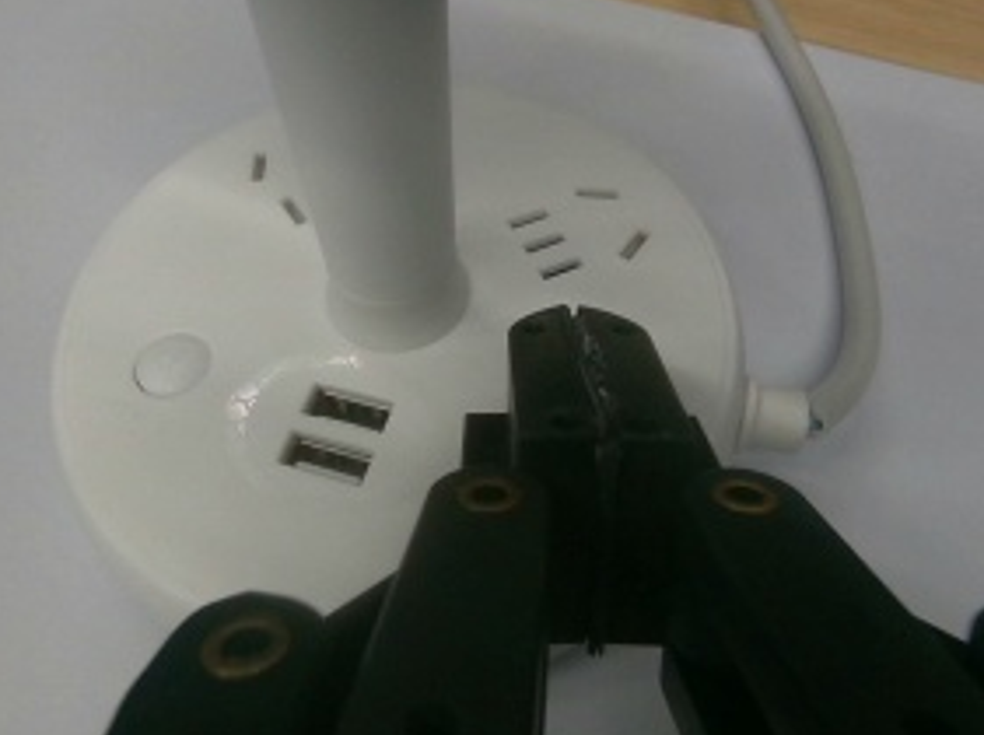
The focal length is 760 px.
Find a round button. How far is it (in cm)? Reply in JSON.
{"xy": [173, 365], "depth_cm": 12.2}
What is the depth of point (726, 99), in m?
0.20
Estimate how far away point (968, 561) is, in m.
0.14
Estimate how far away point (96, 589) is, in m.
0.13
